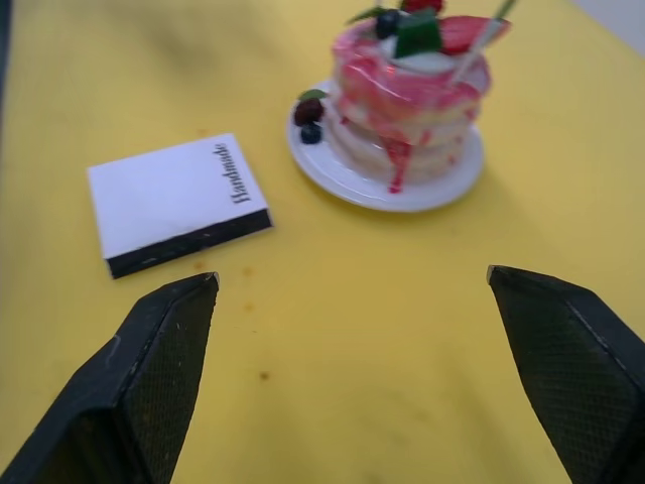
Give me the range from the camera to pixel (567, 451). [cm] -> 7
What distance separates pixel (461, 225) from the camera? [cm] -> 22
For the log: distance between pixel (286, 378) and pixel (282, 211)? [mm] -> 92
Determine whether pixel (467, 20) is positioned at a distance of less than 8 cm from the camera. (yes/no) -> No
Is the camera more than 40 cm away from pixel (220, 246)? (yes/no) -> No
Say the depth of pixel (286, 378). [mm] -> 170
